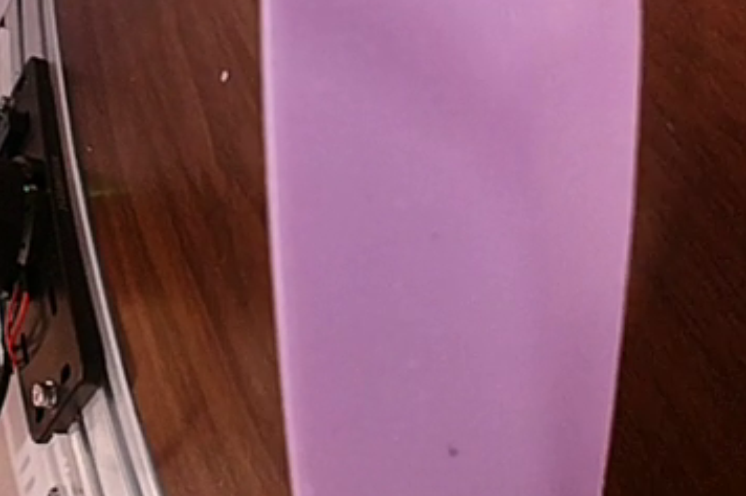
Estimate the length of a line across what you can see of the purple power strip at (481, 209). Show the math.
Physical size ≈ 3.2 cm
Edges: (269, 209), (633, 209)
Size in pixels = 633 - 269 = 364 px
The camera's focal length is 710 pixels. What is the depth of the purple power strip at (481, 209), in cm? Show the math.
Distance = focal length · physical size / size in pixels = 710 · 3.2 / 364 = 6.2 cm
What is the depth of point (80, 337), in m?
0.251
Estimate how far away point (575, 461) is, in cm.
6.5
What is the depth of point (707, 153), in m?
0.126
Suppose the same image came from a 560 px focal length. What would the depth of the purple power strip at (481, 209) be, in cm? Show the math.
Distance = focal length · physical size / size in pixels = 560 · 3.2 / 364 = 4.9 cm
